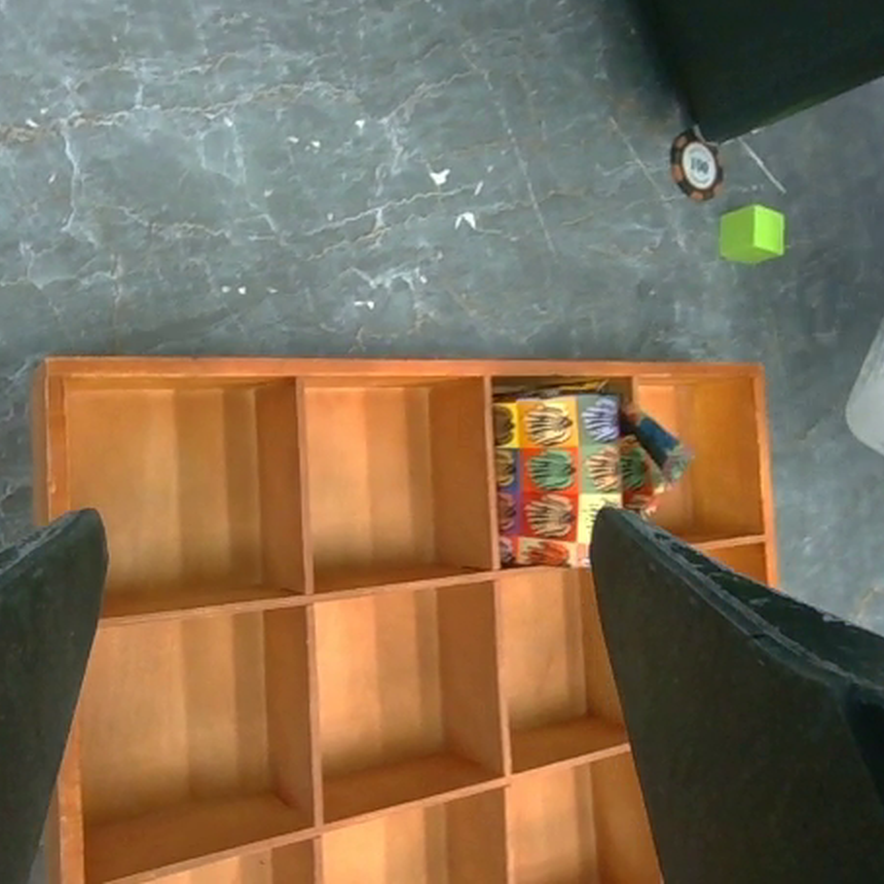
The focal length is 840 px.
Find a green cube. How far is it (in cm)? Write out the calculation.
Pixel: (754, 226)
Edges: (721, 234), (783, 234)
Apparent size = 783 - 721 = 62 px
Physical size ~ 3.3 cm
Depth = focal length * physical size / apparent size = 840 * 3.3 / 62 = 44.7 cm
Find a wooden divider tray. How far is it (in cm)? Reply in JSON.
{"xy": [353, 723], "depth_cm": 36.3}
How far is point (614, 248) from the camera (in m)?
0.452
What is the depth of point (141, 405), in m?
0.329
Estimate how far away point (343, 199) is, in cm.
37.9
